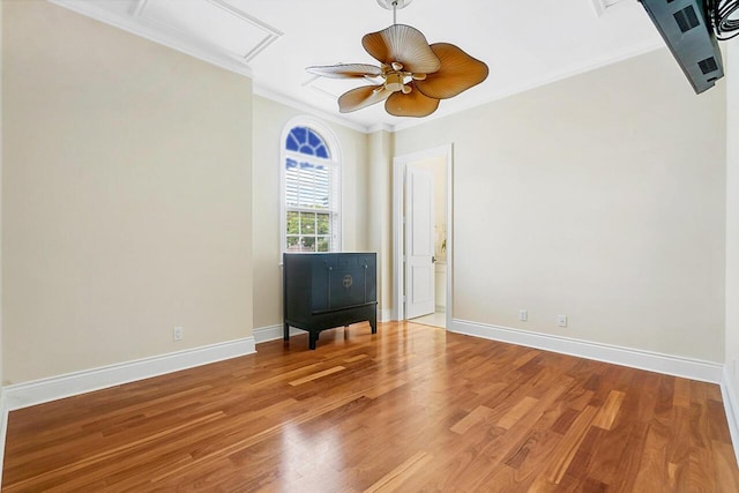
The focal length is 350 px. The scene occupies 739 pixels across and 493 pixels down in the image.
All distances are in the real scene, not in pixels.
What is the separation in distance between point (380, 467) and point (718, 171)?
326 cm

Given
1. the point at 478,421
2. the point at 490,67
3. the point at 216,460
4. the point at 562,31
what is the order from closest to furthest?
the point at 216,460
the point at 478,421
the point at 562,31
the point at 490,67

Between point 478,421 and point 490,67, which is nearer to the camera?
point 478,421

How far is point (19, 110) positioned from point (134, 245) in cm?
110

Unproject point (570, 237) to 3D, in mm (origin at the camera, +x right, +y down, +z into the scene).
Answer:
(1982, -91, 3408)

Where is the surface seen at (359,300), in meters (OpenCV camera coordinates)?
(-0.12, 0.65, 4.16)

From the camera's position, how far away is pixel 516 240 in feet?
12.5

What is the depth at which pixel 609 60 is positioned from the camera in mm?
3152

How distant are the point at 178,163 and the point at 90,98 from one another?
706 millimetres

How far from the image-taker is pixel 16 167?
2.29 metres

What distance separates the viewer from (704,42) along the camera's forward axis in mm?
1318

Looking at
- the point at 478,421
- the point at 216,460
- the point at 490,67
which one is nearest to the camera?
the point at 216,460

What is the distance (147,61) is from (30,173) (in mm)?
1226

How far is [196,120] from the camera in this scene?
312 centimetres

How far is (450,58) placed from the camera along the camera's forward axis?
6.44ft

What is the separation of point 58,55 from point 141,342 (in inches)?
85.6

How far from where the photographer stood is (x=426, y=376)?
113 inches

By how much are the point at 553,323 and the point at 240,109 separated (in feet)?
12.5

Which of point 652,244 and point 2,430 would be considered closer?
point 2,430

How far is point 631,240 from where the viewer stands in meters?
3.06

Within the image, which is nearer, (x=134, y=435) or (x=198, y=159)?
(x=134, y=435)

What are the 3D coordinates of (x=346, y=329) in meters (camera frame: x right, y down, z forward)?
(-0.29, 1.08, 4.50)

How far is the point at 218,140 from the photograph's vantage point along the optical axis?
3.27 metres
